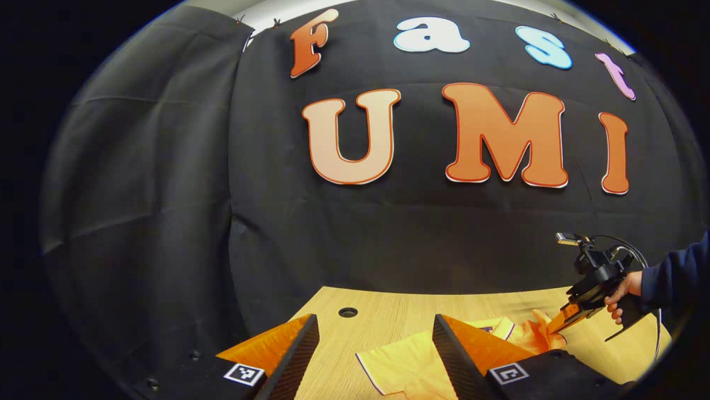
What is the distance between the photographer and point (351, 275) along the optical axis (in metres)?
0.72

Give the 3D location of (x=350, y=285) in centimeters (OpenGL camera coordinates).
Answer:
(-1.9, -33.4, -72.6)

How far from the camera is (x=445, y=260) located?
2.040ft

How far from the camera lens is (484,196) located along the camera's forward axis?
22.31 inches

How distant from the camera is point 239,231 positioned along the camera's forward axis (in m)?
0.70

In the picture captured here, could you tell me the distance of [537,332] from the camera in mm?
288

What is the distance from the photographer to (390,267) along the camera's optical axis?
2.223 feet

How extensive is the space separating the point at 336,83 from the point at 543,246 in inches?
35.16

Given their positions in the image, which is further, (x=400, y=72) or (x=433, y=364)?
(x=400, y=72)

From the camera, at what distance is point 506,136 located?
507 millimetres

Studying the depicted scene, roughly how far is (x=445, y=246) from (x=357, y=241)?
0.910 ft

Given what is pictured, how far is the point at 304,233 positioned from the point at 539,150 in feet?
2.64

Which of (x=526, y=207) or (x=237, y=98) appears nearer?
(x=526, y=207)

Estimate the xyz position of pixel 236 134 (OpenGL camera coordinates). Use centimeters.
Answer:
(-42.1, 27.1, -69.4)

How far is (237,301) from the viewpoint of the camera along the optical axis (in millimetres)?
654

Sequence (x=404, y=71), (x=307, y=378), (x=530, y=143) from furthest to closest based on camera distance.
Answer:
(x=404, y=71) → (x=530, y=143) → (x=307, y=378)

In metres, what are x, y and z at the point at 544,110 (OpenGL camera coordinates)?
(0.548, 0.328, -0.439)

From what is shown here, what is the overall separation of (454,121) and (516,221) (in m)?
0.38

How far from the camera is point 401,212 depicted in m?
0.65

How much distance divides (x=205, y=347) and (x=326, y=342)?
0.49 m

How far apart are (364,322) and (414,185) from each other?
0.46m

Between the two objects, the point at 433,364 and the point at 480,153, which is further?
the point at 480,153

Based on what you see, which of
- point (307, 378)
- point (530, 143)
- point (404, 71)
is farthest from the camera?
point (404, 71)
